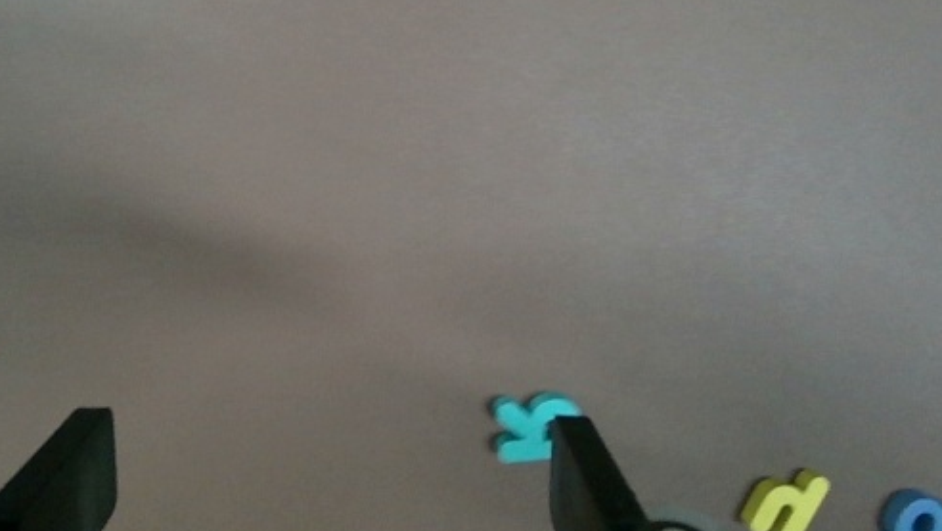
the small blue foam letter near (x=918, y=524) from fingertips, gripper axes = Right 0.25 metres, down 0.11 metres and forward 0.15 metres
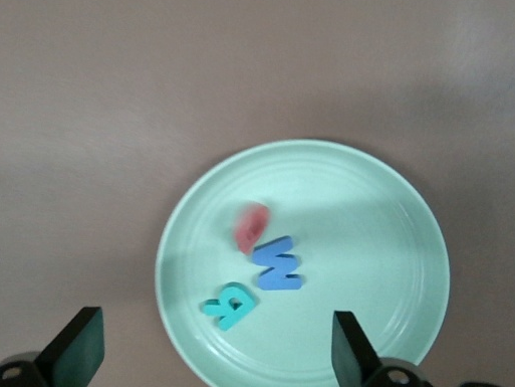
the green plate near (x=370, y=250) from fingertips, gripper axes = Right 0.10 metres, up 0.00 metres and forward 0.12 metres
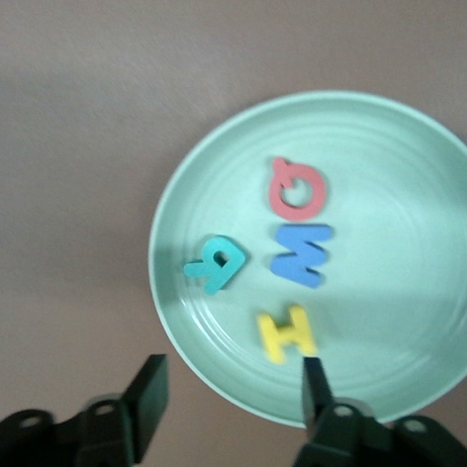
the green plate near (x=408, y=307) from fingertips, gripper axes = Right 0.10 metres, up 0.02 metres and forward 0.07 metres
